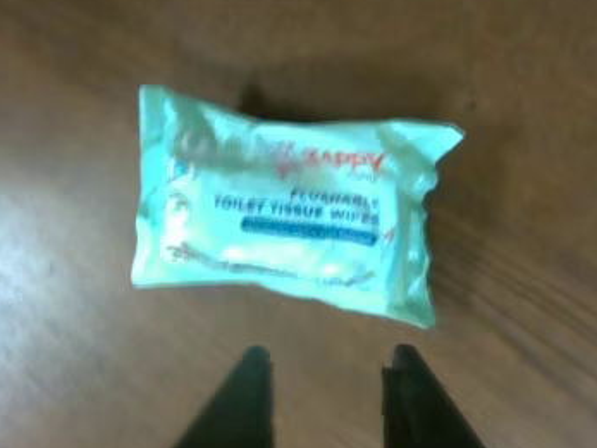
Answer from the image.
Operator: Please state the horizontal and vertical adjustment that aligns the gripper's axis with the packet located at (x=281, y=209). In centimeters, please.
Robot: left 1.5 and down 2.4
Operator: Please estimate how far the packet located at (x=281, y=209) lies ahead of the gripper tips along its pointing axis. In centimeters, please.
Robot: 10.5
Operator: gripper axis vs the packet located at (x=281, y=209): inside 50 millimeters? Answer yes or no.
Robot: yes
